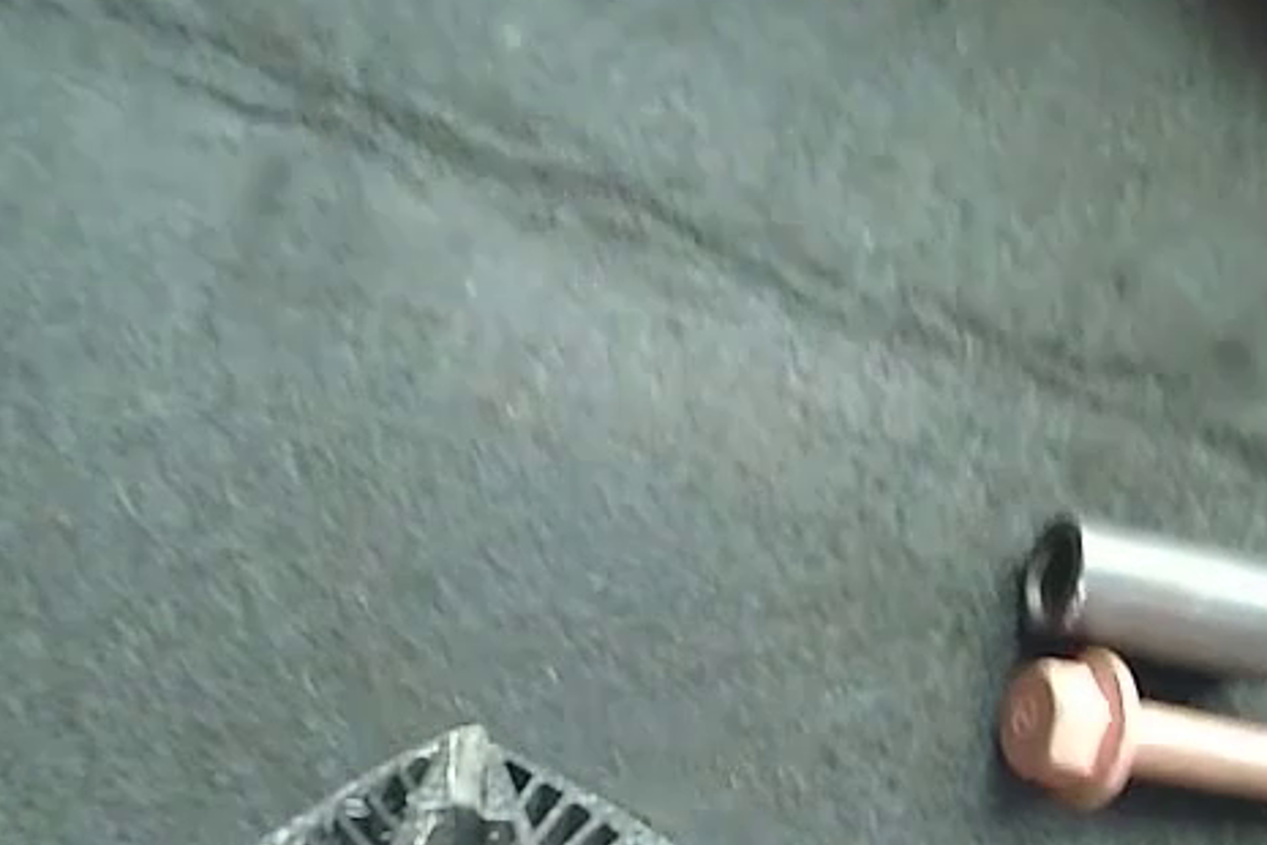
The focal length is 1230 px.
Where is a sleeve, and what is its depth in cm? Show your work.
Pixel: (1172, 598)
Edge pixels: (1157, 663), (1183, 540)
Apparent span = sqrt((1183 - 1157)^2 + (663 - 540)^2) = 126 px
Actual span: about 1.8 cm
Distance from the camera = focal length * actual span / apparent span = 1230 * 1.8 / 126 = 17.6 cm
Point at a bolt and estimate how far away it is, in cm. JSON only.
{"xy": [1241, 750], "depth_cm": 17.2}
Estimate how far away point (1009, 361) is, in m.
0.201
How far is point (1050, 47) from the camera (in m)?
0.225
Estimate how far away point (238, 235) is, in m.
0.201
